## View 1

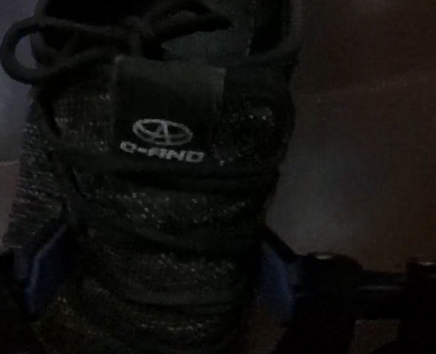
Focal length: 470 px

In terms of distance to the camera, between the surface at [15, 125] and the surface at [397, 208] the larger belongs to the surface at [397, 208].
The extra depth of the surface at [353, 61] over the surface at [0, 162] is 0.071 metres.
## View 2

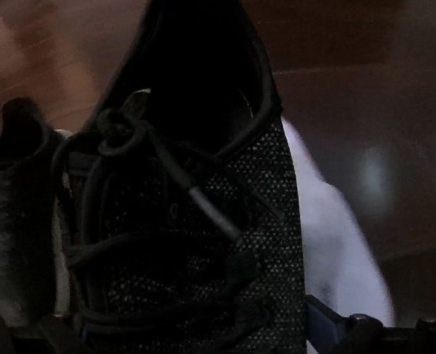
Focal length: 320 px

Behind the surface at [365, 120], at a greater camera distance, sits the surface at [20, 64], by 0.168 metres.
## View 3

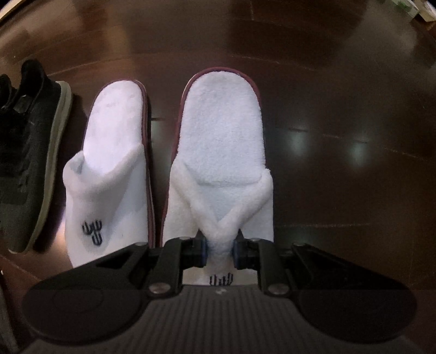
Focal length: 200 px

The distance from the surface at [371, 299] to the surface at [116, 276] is 0.086 metres.
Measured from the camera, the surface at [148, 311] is 0.045 metres away.
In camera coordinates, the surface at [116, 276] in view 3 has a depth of 0.060 metres.
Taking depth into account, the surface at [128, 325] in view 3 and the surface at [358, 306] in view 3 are 0.064 metres apart.
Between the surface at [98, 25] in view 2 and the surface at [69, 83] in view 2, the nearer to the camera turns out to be the surface at [69, 83] in view 2.
